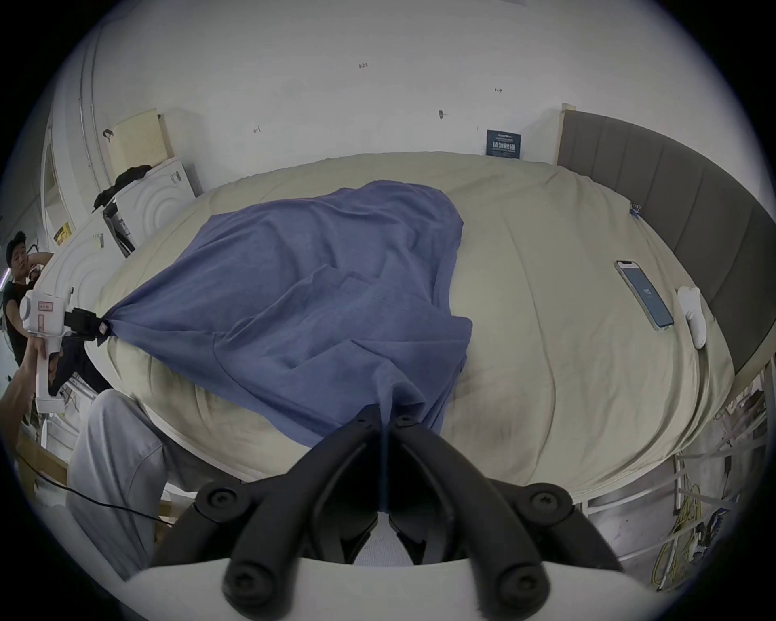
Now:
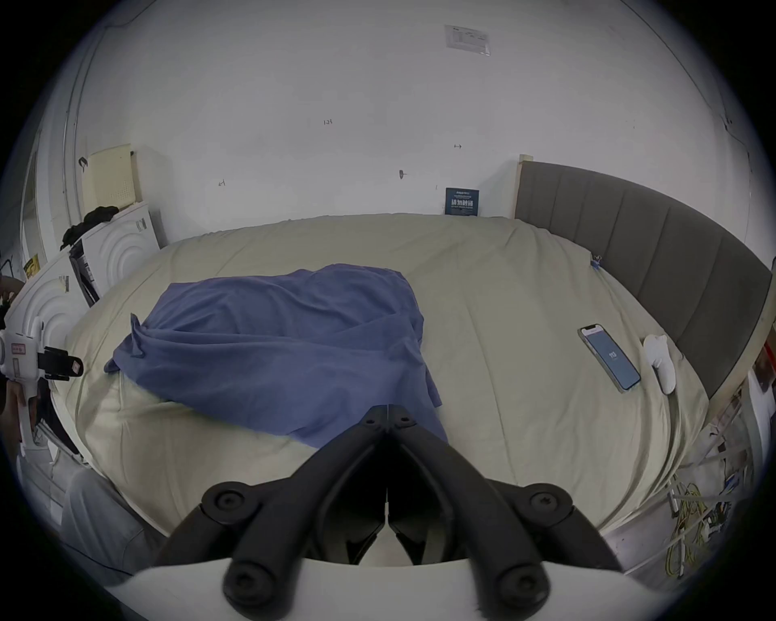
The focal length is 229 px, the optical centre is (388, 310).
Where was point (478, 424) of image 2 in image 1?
[515, 317]
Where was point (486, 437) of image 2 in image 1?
[523, 330]
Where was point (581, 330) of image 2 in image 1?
[617, 262]
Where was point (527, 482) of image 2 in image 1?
[564, 383]
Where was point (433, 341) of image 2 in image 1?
[472, 244]
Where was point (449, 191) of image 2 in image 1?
[490, 133]
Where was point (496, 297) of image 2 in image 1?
[535, 219]
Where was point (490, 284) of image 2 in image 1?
[529, 209]
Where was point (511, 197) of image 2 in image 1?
[553, 145]
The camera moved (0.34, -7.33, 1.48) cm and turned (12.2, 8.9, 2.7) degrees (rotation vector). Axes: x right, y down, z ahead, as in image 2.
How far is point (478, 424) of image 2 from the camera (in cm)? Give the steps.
Match in image 1: (515, 317)
Lens distortion: too large to triangulate
Depth ≈ 21.7 cm
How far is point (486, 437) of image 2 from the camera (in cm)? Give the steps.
Match in image 1: (523, 330)
Lens distortion: too large to triangulate
Depth ≈ 20.4 cm
